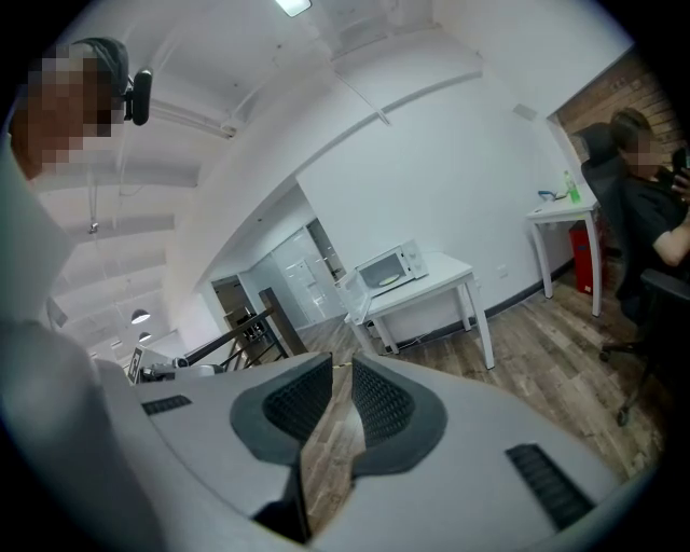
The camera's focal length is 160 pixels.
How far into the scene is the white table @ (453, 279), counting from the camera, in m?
0.77 metres
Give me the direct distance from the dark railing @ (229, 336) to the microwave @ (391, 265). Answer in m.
1.78 metres
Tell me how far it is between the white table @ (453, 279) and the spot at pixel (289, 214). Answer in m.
3.59 metres
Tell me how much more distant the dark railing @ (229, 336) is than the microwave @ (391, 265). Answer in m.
0.39 metres
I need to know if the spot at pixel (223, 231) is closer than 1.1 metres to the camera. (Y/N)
N
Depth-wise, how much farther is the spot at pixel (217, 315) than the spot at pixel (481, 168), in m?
2.49 metres
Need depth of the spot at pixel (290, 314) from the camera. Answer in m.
4.71 metres
